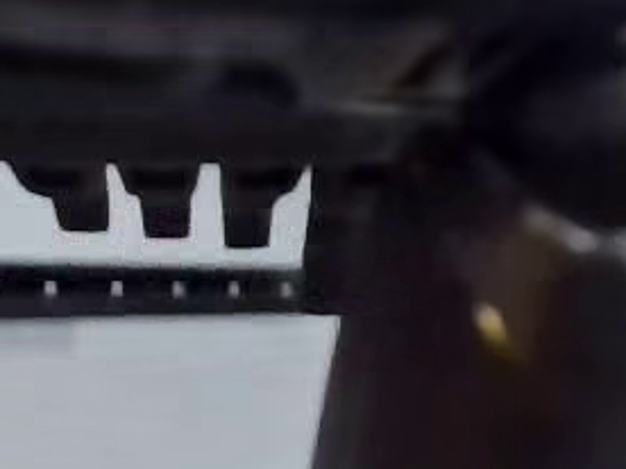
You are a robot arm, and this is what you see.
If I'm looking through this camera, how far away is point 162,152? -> 2.6 in
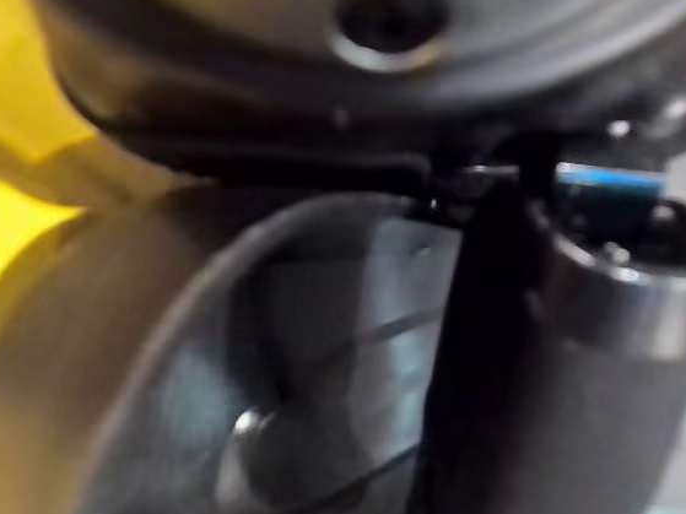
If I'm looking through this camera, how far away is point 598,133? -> 1.7 in
